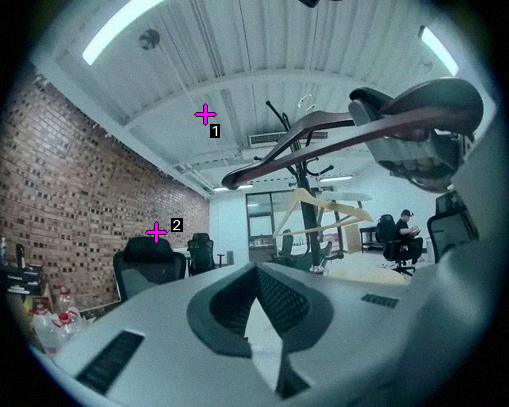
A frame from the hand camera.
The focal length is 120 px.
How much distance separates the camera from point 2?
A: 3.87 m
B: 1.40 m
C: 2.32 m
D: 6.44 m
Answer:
C
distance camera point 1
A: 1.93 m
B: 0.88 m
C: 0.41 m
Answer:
A
